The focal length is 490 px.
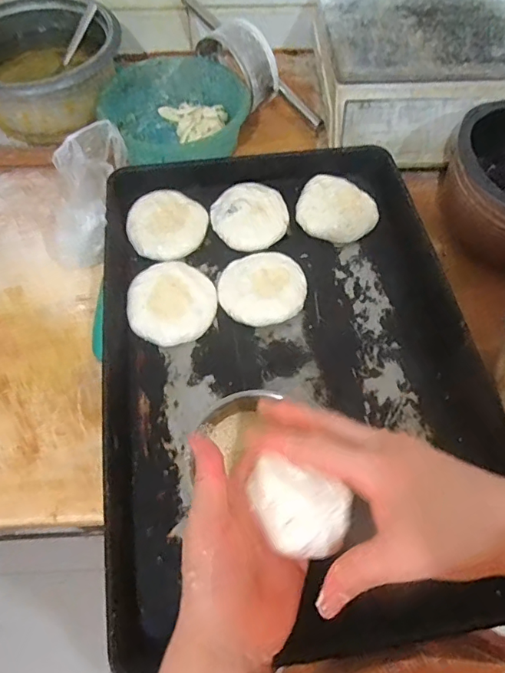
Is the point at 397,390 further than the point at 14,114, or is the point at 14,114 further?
the point at 14,114

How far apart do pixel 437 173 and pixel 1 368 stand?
26.56 inches

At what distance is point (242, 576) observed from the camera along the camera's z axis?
0.30m

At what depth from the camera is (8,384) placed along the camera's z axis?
1.962ft

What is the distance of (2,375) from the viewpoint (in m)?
0.61

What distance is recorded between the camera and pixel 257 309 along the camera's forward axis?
60.9 centimetres

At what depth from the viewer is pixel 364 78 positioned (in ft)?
2.24

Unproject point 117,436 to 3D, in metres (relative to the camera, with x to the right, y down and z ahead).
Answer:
(-0.143, 0.106, 0.519)

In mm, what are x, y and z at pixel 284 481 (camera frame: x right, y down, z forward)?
(20, 94, 314)

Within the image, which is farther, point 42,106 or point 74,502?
point 42,106

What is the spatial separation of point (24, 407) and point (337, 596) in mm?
441

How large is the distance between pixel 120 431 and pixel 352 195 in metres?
0.45

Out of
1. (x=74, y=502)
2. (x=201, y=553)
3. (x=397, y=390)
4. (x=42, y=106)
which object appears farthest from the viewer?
(x=42, y=106)

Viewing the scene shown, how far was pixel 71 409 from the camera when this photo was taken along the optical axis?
574 mm

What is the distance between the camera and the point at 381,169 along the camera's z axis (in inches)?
27.69

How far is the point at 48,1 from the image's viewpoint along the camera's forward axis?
0.78 metres

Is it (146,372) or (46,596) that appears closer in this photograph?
(146,372)

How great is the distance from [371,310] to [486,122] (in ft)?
1.14

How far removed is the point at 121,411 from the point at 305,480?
0.941ft

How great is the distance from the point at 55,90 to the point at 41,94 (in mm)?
20

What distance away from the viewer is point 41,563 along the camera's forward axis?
52.71 inches

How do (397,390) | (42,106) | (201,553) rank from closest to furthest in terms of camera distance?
(201,553)
(397,390)
(42,106)

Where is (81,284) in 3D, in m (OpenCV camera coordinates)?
(-0.232, -0.070, 0.664)
